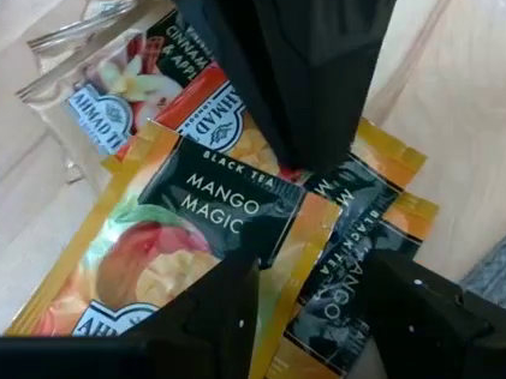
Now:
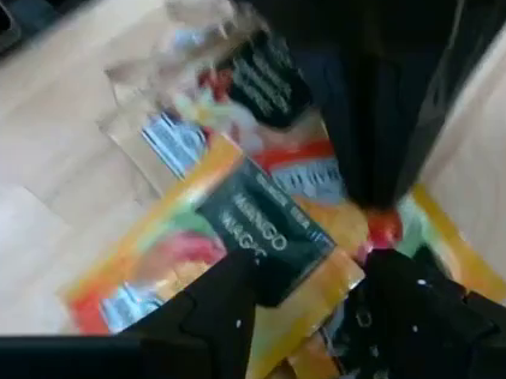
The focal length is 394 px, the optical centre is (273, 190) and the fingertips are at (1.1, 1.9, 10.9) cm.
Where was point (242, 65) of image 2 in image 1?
[175, 31]
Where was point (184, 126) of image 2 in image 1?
[110, 97]
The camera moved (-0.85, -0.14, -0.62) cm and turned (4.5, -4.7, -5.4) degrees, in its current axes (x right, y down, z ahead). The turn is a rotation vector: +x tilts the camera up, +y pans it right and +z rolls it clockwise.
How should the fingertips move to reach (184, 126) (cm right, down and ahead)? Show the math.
Match in image 1: (110, 97)
Lens distortion: small
With the camera's turn undone = (110, 97) rotated by (-4.5, 4.7, 5.4) degrees = (156, 119)
Shift in x = 156 - 184 = -28 px
Pixels from centre = 156 - 273 = -117 px
Depth = (focal length * move right - pixels from centre * move ahead) / shift = (394 * (-0.85) - (-117) * (-0.62)) / (-28) = (-334.9 - 72.54) / (-28) = -407.44 / (-28) = 14.6 cm
Right of the camera = (x - centre x) * depth / focal length = (184 - 273) * 14.6 / 394 = -3.3 cm
Down from the camera = (y - centre y) * depth / focal length = (126 - 190) * 14.6 / 394 = -2.4 cm
From the fingertips = (right, down, depth) - fingertips = (-3.3, -2.4, 14.6) - (1.1, 1.9, 10.9) = (-4.4, -4.3, 3.7) cm
Would closing now pinch that exact spot? no
